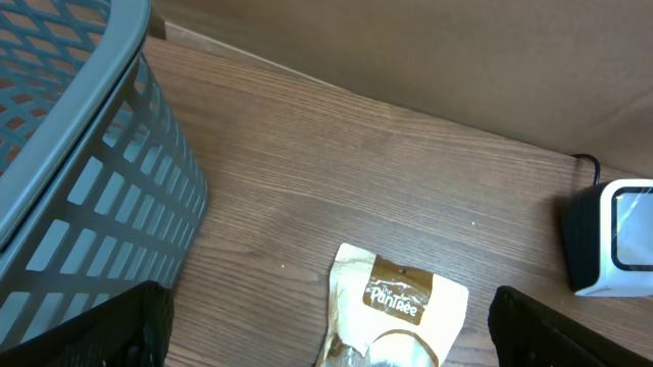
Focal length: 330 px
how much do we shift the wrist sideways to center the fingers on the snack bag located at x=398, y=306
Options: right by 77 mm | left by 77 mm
right by 77 mm
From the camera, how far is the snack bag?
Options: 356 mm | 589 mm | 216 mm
356 mm
